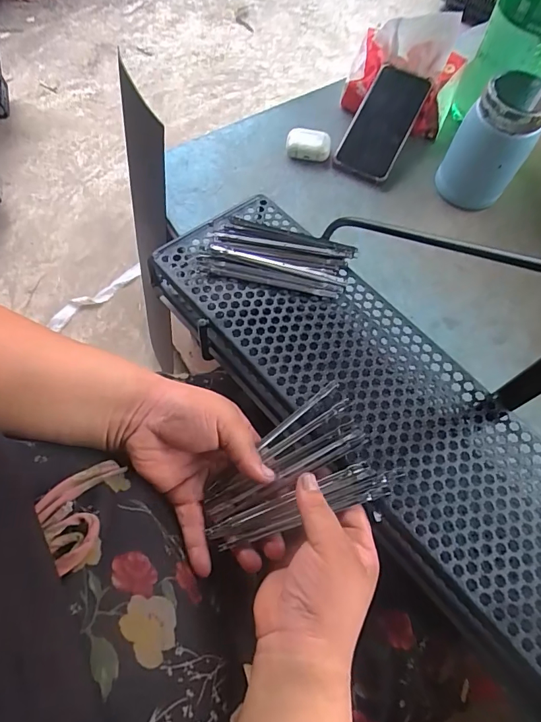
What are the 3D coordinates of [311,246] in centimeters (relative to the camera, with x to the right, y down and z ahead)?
(4.0, -11.2, 42.4)

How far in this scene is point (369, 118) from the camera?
0.602 m

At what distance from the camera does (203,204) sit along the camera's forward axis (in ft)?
1.825

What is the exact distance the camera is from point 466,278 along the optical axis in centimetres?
52.7

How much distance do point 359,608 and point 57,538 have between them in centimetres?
19.0

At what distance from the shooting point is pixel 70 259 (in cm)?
104.2

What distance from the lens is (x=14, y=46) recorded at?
128.9 cm

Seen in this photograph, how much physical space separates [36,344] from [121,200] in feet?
3.058

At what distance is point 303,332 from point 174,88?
1.200m

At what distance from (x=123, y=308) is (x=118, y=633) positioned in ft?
2.808

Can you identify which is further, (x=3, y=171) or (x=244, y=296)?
(x=3, y=171)

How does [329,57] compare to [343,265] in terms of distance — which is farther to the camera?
[329,57]

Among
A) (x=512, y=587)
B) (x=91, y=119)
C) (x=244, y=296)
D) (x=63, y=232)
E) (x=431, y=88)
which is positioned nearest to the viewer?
(x=512, y=587)

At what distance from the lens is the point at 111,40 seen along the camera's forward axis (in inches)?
50.44

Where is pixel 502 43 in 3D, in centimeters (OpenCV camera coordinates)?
(27.9, -38.1, 52.3)

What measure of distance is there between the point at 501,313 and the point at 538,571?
296 mm

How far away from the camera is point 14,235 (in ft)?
3.488

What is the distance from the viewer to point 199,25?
4.492 ft

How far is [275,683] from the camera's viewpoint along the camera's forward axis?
0.251m

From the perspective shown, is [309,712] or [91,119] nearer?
[309,712]

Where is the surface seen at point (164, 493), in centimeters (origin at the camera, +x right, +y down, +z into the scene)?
(-8.1, 10.2, 33.3)

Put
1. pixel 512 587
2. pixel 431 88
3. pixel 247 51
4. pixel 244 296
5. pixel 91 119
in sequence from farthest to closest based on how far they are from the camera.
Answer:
pixel 247 51 → pixel 91 119 → pixel 431 88 → pixel 244 296 → pixel 512 587

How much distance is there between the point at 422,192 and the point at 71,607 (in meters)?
0.588
